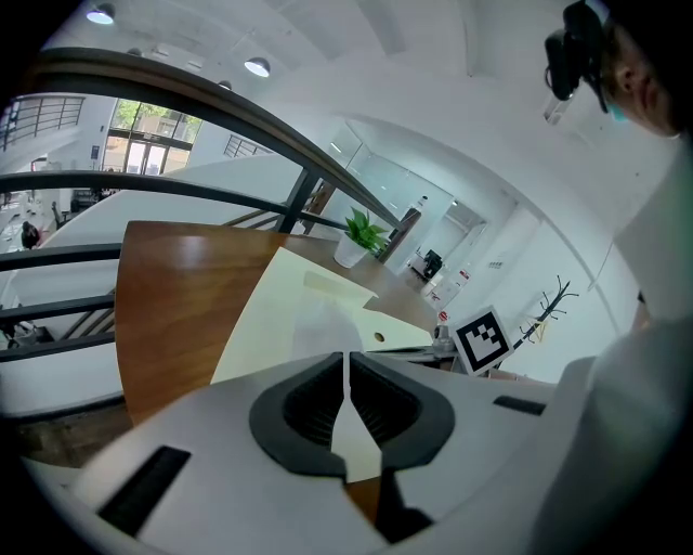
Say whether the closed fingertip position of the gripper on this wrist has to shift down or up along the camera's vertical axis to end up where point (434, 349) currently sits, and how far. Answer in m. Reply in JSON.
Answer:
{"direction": "down", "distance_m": 0.048}

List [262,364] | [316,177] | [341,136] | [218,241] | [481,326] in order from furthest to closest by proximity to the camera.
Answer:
[341,136] > [316,177] > [218,241] > [481,326] > [262,364]

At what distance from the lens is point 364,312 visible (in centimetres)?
39.1

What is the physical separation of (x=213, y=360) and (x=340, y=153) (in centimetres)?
436.6

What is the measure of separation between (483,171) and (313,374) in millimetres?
2383

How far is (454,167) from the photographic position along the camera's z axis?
7.812 feet

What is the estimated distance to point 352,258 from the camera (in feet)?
1.788

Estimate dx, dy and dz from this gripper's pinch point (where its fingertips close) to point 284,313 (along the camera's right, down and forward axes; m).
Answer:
(-0.079, -0.008, 0.073)

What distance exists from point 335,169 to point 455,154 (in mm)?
1960

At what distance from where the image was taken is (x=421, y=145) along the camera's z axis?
8.113 ft

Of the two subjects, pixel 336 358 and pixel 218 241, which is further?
pixel 218 241

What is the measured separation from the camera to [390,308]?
504 mm

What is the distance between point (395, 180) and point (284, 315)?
4267mm

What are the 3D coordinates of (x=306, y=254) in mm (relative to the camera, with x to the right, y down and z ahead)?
(-115, -65, 488)

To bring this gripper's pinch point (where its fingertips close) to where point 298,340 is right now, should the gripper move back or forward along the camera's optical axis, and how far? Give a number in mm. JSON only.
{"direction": "forward", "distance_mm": 112}

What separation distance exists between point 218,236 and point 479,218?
4301 millimetres

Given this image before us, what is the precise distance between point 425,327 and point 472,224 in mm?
4007

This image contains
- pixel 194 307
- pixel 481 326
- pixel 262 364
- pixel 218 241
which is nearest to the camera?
pixel 262 364

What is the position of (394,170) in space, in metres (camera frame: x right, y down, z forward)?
(1.211, -2.552, 3.498)

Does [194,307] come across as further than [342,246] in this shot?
No

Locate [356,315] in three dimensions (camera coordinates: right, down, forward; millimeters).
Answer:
(27, 92, 362)

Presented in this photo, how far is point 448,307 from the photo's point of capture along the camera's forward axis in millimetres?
2183

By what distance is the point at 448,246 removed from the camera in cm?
364.2

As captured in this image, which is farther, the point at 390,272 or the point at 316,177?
the point at 390,272

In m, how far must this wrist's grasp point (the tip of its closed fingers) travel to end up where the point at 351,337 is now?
0.199

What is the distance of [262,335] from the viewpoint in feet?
0.478

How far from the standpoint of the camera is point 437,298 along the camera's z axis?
7.951 ft
